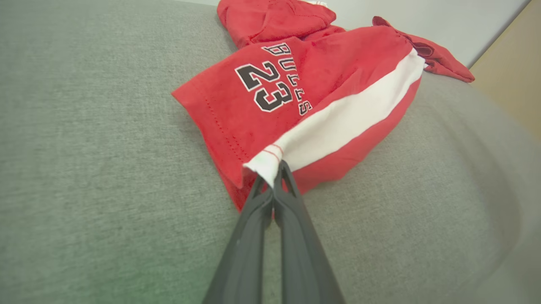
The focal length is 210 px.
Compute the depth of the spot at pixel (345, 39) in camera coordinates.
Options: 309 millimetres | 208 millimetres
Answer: 208 millimetres
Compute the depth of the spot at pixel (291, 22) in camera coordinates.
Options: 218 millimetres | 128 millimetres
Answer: 218 millimetres
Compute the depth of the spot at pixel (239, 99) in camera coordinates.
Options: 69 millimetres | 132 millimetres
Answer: 132 millimetres
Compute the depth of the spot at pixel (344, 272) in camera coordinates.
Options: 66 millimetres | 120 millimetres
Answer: 120 millimetres
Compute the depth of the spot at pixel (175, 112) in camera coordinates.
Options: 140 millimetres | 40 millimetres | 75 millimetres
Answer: 140 millimetres
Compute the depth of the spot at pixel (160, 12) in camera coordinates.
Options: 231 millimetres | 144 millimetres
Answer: 231 millimetres
